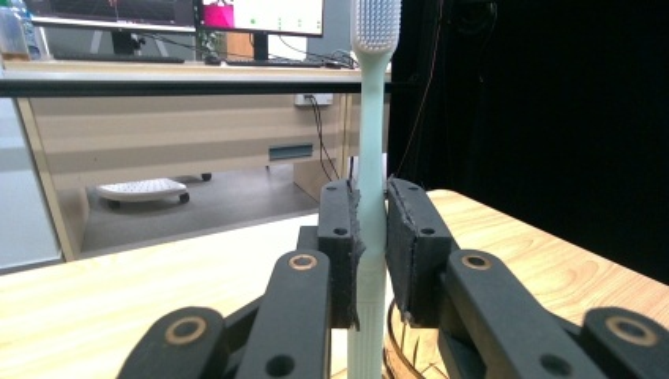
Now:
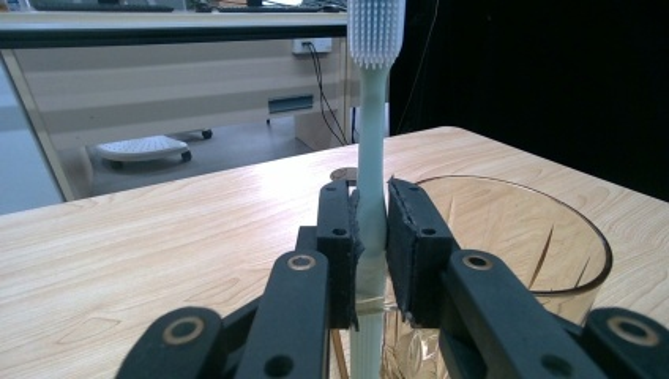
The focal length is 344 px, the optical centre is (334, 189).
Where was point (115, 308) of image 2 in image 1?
out of view
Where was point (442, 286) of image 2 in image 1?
on the gripper
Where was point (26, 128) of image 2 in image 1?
[29, 169]
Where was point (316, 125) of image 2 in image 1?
[314, 172]
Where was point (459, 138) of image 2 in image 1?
[454, 203]
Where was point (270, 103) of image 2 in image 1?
[270, 150]
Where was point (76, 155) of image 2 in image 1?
[75, 195]
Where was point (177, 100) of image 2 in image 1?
[180, 145]
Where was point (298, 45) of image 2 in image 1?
[301, 97]
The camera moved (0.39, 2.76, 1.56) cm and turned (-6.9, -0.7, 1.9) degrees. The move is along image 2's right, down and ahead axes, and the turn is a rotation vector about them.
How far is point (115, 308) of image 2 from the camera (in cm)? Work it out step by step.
In image 1: out of view, so can't triangulate
Depth by eye ≈ 22.0 cm
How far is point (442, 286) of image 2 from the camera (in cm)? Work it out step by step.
In image 1: it moves with the camera, so can't triangulate
Depth by eye ≈ 7.8 cm
